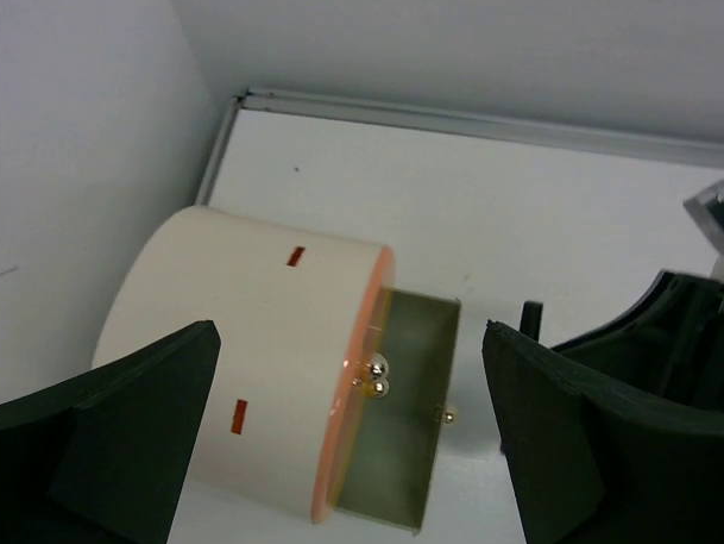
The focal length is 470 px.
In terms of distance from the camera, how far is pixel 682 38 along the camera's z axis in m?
0.535

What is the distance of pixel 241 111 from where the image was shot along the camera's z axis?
68.6cm

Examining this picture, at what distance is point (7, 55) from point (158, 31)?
0.794 ft

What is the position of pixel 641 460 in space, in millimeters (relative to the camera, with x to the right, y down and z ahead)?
(39, 26, 63)

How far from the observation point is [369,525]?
0.480 metres

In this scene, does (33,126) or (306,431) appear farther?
(33,126)

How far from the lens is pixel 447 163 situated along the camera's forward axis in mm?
644

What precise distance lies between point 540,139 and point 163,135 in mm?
537

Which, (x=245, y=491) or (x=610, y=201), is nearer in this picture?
(x=245, y=491)

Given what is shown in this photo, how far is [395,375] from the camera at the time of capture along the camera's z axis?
449mm

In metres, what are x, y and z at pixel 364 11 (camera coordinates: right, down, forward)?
(0.003, -0.326, 0.579)

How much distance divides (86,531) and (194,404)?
50 mm

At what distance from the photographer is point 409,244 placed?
599 mm

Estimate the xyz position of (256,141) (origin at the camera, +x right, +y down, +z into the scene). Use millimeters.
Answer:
(-151, -186, 665)

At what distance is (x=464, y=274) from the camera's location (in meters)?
0.582

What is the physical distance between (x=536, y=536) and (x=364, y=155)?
0.592 metres

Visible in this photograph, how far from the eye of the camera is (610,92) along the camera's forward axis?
2.040 ft

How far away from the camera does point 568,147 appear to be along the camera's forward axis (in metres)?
0.659

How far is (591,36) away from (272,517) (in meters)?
0.658

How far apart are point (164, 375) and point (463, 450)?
0.455 meters

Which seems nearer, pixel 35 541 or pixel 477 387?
pixel 35 541

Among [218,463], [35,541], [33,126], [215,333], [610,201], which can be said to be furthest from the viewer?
[610,201]

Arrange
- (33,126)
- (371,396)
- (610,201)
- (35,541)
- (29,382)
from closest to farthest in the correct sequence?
(35,541)
(371,396)
(33,126)
(29,382)
(610,201)
